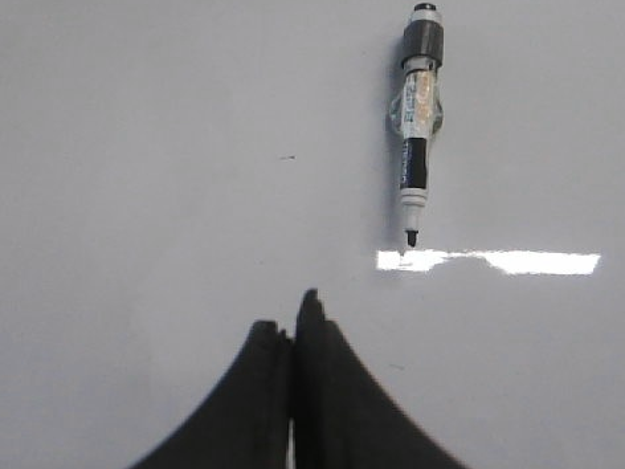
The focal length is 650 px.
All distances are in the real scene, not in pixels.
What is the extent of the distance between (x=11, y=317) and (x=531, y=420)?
29.4 centimetres

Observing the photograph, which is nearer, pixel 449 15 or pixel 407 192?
pixel 407 192

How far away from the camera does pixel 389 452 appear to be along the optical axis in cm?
7.7

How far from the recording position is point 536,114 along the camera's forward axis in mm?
381

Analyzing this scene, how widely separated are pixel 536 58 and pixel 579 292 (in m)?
0.138

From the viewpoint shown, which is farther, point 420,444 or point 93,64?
point 93,64

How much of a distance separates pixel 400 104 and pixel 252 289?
136mm

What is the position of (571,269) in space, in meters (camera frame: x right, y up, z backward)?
(0.144, -0.019, -0.366)

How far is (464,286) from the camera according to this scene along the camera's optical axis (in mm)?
367

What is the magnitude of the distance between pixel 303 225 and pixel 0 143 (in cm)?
18.9

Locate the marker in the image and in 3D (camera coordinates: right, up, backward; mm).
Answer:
[417, 129], at (58, 58, -357)

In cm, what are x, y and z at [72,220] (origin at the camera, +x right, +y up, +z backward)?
(-14.1, 0.8, -37.9)

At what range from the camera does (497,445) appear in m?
0.353

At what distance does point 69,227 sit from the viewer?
0.379m

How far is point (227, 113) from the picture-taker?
0.387 meters

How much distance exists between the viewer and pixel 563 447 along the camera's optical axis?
1.154 ft

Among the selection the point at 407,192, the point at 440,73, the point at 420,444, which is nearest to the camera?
the point at 420,444

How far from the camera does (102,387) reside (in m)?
0.364
